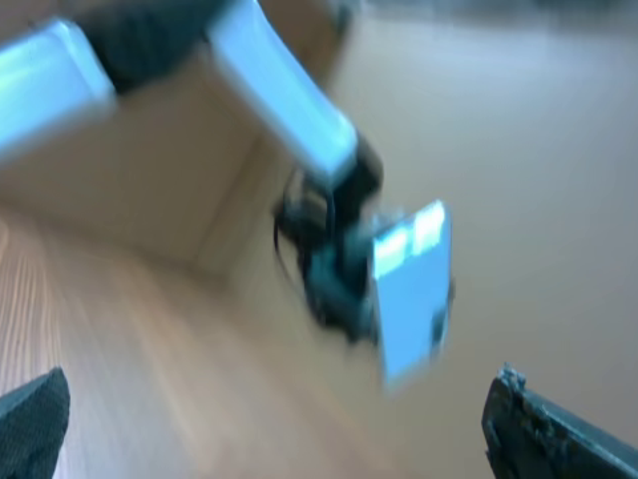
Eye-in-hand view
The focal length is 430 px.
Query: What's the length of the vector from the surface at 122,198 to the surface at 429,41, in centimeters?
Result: Around 75.9 cm.
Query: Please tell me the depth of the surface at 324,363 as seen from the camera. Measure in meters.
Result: Around 0.868 m.
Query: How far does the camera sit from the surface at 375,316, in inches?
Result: Around 13.1 in.
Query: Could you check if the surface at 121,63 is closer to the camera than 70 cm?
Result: Yes.
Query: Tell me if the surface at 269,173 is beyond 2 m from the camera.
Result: No.
